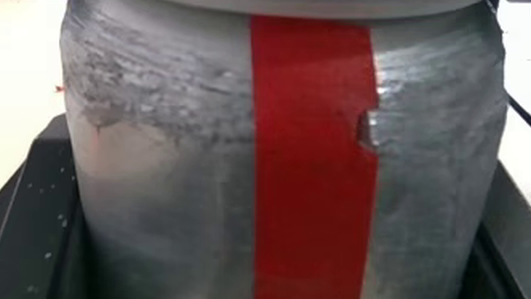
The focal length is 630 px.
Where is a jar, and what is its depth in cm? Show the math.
Position in the image: (288, 223)
Endpoints: (74, 144), (498, 144)
Size in pixels = 498 - 74 = 424 px
Real size ~ 4.1 cm
Depth = focal length * real size / size in pixels = 630 * 4.1 / 424 = 6.1 cm
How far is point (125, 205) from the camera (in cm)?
6.0
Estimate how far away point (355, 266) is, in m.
0.06
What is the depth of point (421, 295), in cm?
6.1
